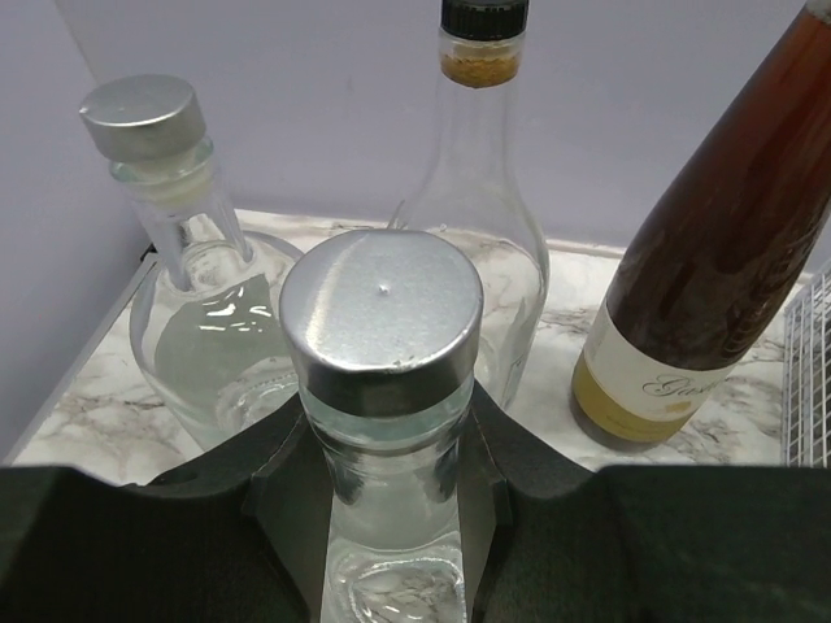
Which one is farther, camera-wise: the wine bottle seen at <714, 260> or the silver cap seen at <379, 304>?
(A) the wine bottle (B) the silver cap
(A) the wine bottle
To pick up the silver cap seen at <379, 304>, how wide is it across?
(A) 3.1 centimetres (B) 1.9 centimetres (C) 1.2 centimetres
(A) 3.1 centimetres
